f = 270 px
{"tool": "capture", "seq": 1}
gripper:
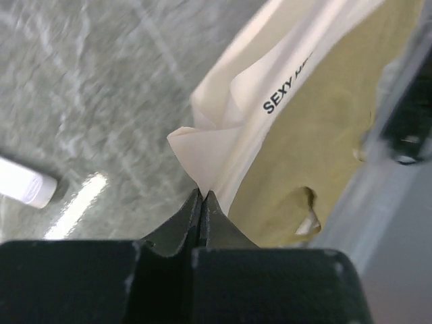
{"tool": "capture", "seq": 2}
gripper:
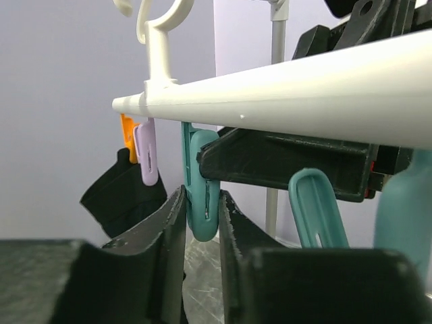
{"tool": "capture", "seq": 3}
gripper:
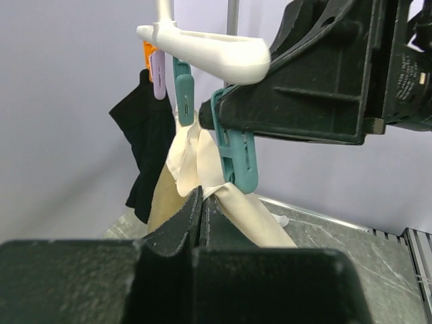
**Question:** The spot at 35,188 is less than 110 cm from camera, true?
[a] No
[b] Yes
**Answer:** b

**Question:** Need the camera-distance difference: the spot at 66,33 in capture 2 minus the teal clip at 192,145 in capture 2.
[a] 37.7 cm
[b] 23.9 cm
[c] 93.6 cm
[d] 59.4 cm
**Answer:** b

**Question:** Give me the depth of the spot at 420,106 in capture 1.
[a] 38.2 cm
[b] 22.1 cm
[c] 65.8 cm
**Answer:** a

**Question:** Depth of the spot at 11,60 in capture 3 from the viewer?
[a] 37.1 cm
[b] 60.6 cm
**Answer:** a

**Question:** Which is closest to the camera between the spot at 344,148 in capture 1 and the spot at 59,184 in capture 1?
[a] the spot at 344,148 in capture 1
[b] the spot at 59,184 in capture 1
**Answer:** b

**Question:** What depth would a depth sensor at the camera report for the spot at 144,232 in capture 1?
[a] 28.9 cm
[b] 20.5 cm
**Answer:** a

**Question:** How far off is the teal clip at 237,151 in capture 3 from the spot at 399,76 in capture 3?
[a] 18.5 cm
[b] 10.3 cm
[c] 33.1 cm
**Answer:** b

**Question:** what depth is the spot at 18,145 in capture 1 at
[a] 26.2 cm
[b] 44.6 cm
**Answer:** a

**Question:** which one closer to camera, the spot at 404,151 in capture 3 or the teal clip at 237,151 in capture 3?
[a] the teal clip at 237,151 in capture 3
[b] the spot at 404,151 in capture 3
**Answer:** a

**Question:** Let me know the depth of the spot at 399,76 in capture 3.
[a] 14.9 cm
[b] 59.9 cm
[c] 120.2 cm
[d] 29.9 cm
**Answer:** a

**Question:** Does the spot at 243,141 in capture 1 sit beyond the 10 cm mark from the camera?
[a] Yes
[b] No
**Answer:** a

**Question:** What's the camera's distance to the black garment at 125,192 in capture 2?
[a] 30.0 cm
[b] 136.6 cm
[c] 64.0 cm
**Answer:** a

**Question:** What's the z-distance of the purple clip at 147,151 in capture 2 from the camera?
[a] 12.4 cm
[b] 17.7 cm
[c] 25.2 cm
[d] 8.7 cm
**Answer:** c

